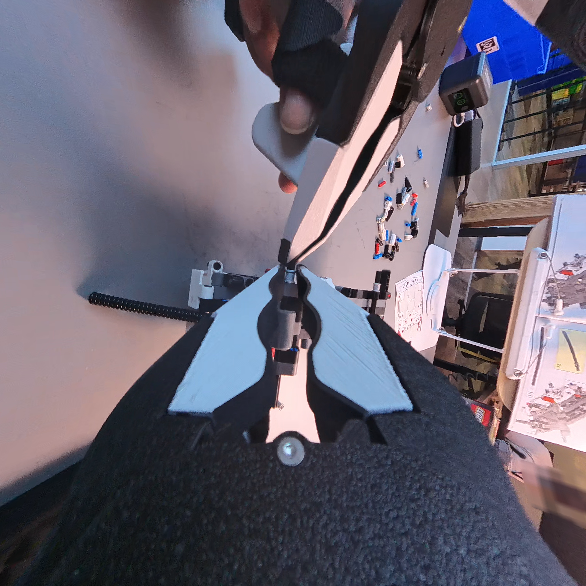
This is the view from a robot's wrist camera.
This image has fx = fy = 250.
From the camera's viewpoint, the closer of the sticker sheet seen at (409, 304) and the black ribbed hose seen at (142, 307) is the black ribbed hose.
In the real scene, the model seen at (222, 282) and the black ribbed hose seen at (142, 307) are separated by 5.0 centimeters, point to point.
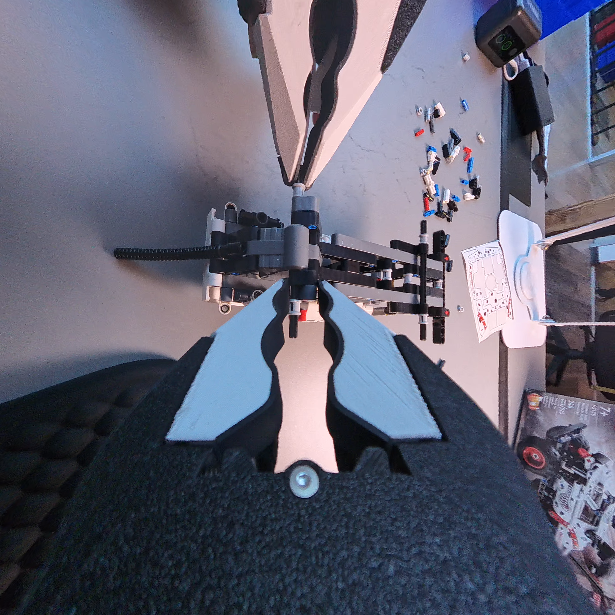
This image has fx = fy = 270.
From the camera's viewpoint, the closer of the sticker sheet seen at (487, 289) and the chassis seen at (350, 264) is the chassis.
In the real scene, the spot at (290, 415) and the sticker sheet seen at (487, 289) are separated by 35.2 centimeters, point to point.
